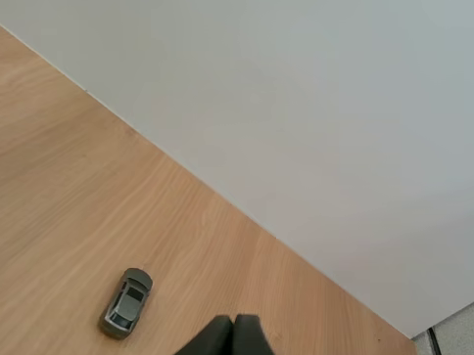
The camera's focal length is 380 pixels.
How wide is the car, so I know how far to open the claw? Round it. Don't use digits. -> One inch
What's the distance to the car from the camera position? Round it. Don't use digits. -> Eleven inches
